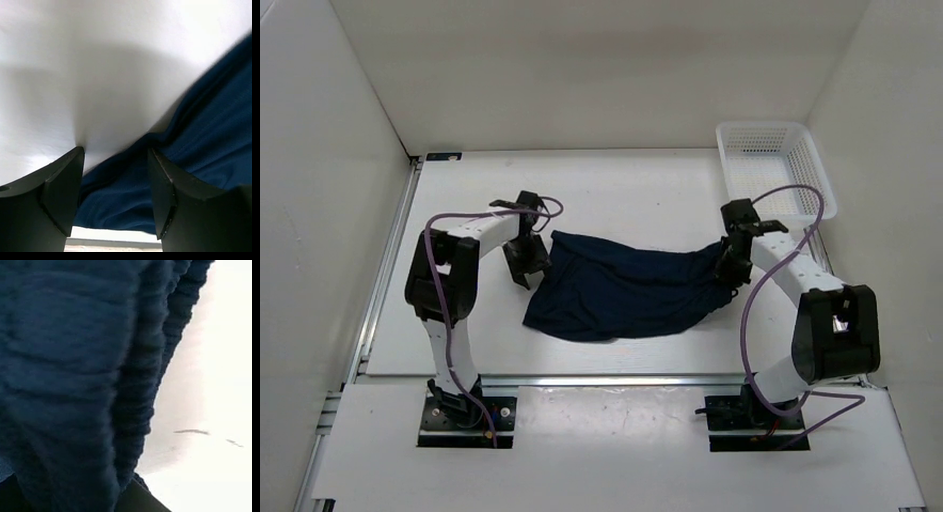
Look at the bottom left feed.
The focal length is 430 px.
### Could you work out the distance between the waistband near 73,339 and the surface at 19,370? A rough figure will do.
0.01 m

### Estimate the true distance between the surface at 7,313 and the surface at 200,380.
[A] 0.20 m
[B] 0.08 m
[C] 0.13 m
[D] 0.05 m
C

### Say the depth of the surface at 12,265.
[A] 0.13 m
[B] 0.07 m
[C] 0.25 m
B

### Estimate the real-world distance between the surface at 1,391 and the surface at 227,457.
[A] 0.16 m
[B] 0.23 m
A

### The surface at 12,265 from the surface at 73,414, distance? A rough figure will do.
0.03 m

